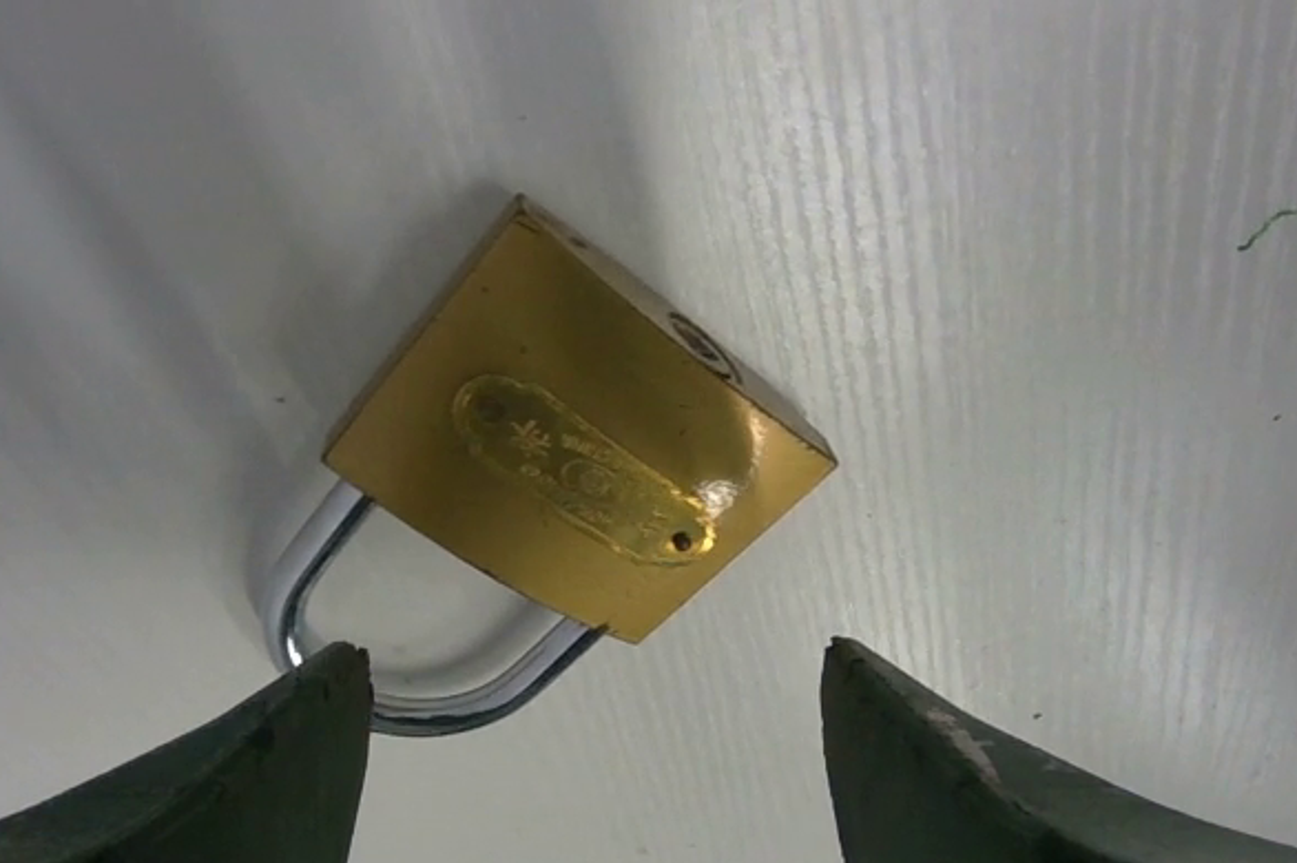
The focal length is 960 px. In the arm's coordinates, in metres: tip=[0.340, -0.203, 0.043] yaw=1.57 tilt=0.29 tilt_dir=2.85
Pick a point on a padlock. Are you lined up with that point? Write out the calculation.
Padlock: at (561, 432)
Going straight down, the gripper lands at: (587, 602)
Error right in the image ≈ -0.004 m
Error up in the image ≈ 0.033 m
Image right, in the arm's axes = (cos(yaw), sin(yaw)) = (cos(1.57), sin(1.57)) = (0.001, 1.000)
Image up, in the arm's axes = (-sin(yaw), cos(yaw)) = (-1.000, 0.001)
Move = error right × image right + error up × image up = -0.004 × (0.001, 1.000) + 0.033 × (-1.000, 0.001) = (-0.033, -0.004) m
Goal = tip + move = (0.340, -0.203) + (-0.033, -0.004) = (0.307, -0.207) m
Distance to move = √((-0.033)² + (-0.004)²) = 0.033 m
Lined up (within 0.02 m)? 0.033 ≥ 0.02, so no
